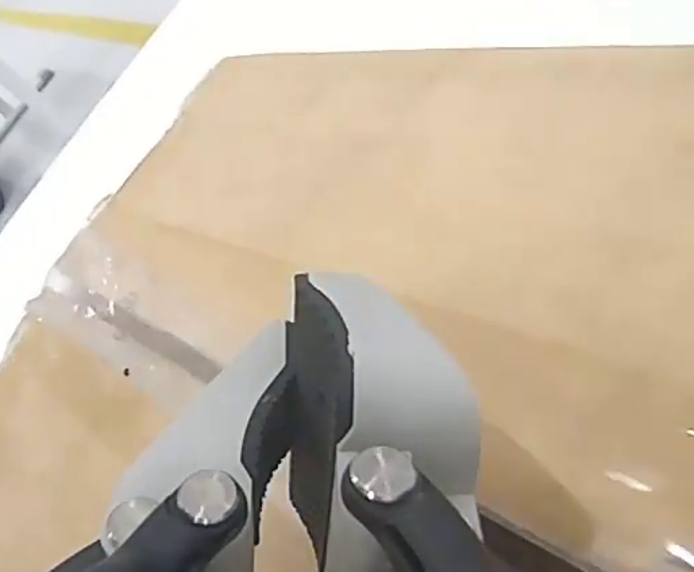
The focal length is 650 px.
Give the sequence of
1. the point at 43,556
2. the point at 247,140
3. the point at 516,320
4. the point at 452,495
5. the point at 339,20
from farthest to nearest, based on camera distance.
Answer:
the point at 339,20
the point at 247,140
the point at 43,556
the point at 516,320
the point at 452,495

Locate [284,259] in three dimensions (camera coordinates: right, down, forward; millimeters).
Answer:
(-19, -7, 179)

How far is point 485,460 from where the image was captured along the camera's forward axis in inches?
4.67

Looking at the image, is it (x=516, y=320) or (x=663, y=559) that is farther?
(x=516, y=320)

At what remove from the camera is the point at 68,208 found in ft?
2.16

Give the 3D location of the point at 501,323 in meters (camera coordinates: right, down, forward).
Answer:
(0.030, 0.008, 0.134)

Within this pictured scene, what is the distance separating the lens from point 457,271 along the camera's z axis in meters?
0.15

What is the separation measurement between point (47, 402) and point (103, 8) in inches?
109.19

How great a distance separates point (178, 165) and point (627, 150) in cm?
15.7

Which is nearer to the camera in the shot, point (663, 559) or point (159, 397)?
point (663, 559)

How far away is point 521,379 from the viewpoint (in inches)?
4.90

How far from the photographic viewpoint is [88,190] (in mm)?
648

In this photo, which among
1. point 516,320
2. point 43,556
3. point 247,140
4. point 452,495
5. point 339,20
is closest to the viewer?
point 452,495

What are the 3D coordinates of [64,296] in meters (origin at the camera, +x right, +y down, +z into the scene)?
(-0.103, 0.004, 0.226)

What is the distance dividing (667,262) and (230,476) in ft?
0.29

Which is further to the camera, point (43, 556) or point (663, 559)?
point (43, 556)

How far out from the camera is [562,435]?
0.11 m

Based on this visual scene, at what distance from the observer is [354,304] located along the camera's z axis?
0.11m

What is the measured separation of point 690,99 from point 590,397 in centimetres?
7.2

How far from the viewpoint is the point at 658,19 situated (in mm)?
379

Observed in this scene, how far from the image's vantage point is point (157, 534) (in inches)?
3.02

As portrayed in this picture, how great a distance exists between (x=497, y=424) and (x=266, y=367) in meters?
0.04

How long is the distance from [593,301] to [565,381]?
1.7 cm
